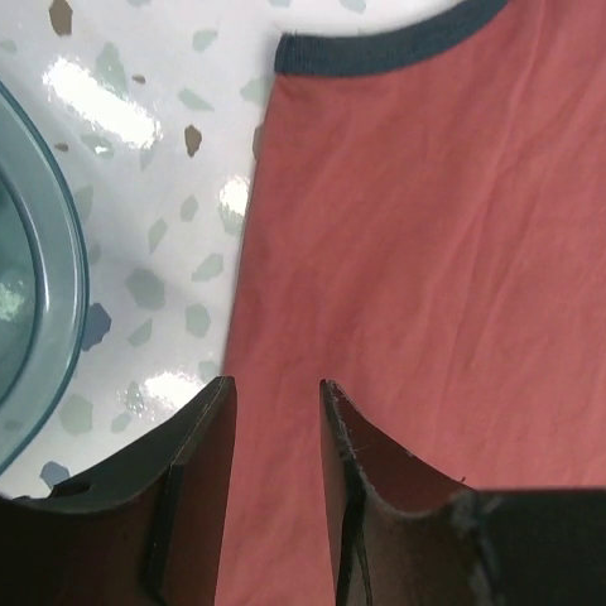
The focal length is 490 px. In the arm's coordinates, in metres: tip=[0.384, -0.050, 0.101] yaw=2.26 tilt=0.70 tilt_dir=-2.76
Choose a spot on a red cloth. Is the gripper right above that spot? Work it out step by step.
Red cloth: pixel (470, 251)
Going straight down, the gripper lands at: (238, 325)
Offset right in the picture ≈ 0.120 m
Offset up in the picture ≈ 0.033 m
Picture right, in the arm's axes = (cos(yaw), sin(yaw)) = (cos(2.26), sin(2.26)) = (-0.636, 0.772)
Picture up, in the arm's axes = (-sin(yaw), cos(yaw)) = (-0.772, -0.636)
Move = offset right · picture right + offset up · picture up = 0.120 · (-0.636, 0.772) + 0.033 · (-0.772, -0.636) = (-0.102, 0.072) m
New position = tip + move = (0.384, -0.050) + (-0.102, 0.072) = (0.282, 0.022) m
Length of the move = √((-0.102)² + 0.072²) = 0.125 m
Lined up (within 0.02 m)? 0.125 ≥ 0.02, so no
